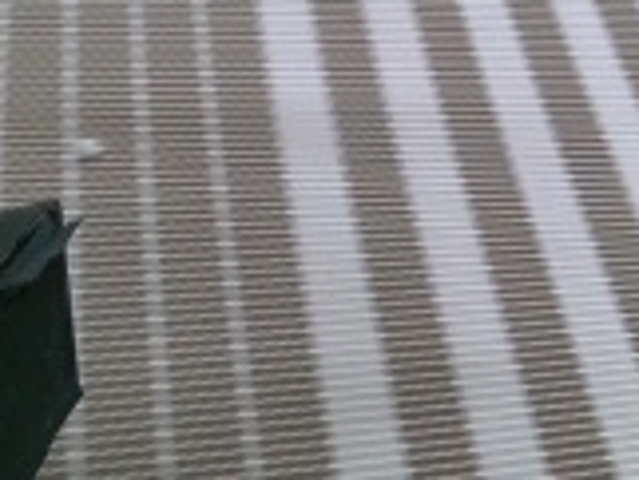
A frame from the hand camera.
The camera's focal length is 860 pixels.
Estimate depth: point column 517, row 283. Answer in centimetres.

It's roughly 15.4 cm from the lens.

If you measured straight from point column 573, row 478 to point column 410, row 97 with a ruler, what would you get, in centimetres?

Around 7.9 cm, point to point.

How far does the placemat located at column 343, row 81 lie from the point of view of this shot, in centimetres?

The depth is 17.2 cm.

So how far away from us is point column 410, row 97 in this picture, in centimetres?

Roughly 17.2 cm.

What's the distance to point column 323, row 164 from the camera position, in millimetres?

161 mm.

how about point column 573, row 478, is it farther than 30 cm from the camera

No.

